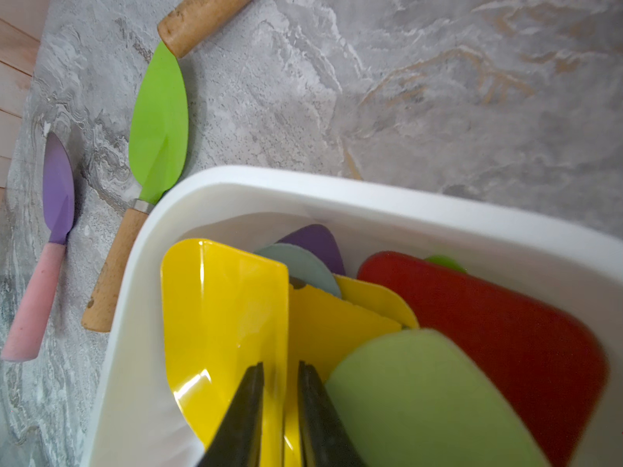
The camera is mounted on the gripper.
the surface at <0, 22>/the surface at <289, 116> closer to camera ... the surface at <289, 116>
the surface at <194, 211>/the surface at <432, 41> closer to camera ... the surface at <194, 211>
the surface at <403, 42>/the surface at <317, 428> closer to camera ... the surface at <317, 428>
